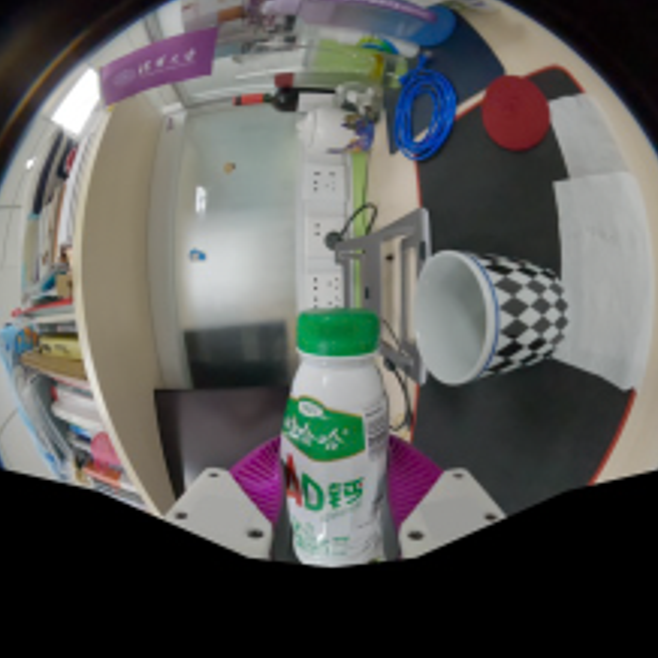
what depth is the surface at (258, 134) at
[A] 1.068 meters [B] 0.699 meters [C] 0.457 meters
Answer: [C] 0.457 meters
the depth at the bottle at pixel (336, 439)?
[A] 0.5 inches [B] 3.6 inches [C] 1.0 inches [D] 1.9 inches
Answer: [B] 3.6 inches
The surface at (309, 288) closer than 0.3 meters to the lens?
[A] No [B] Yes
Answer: [A] No
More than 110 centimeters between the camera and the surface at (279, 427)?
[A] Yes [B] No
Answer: [B] No
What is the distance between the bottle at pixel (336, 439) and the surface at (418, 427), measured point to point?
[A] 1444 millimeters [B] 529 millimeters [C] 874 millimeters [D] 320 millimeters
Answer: [D] 320 millimeters
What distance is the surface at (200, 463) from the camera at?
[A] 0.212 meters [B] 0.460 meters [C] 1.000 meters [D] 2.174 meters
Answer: [B] 0.460 meters
